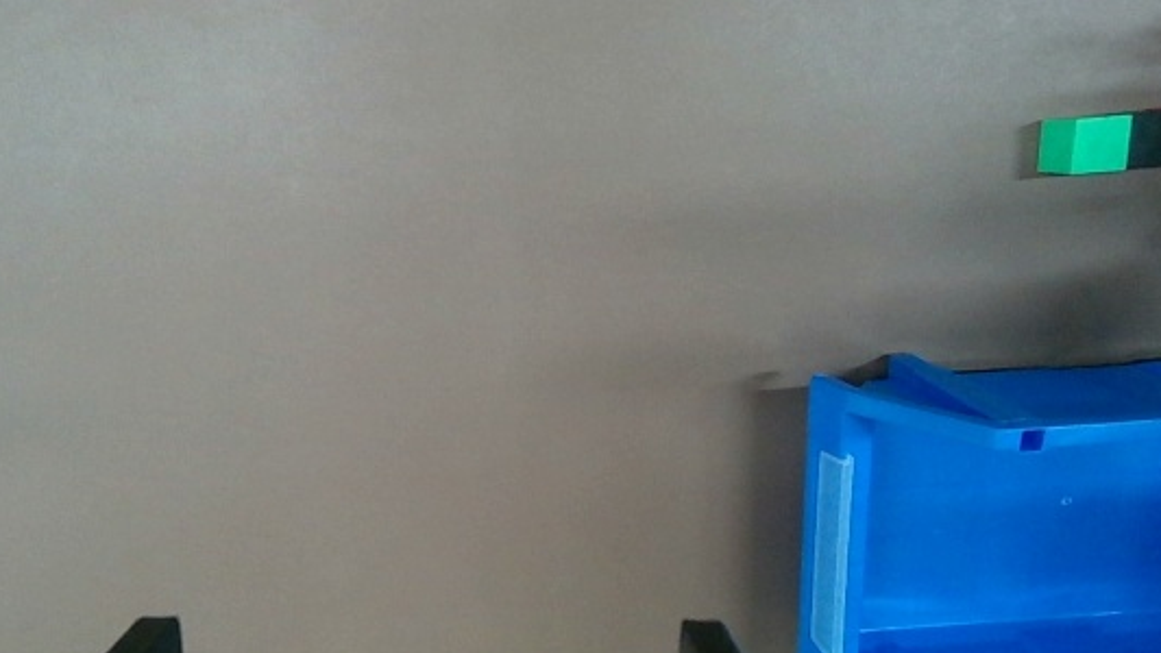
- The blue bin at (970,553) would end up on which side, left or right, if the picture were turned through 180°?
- left
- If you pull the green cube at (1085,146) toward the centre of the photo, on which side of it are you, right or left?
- left
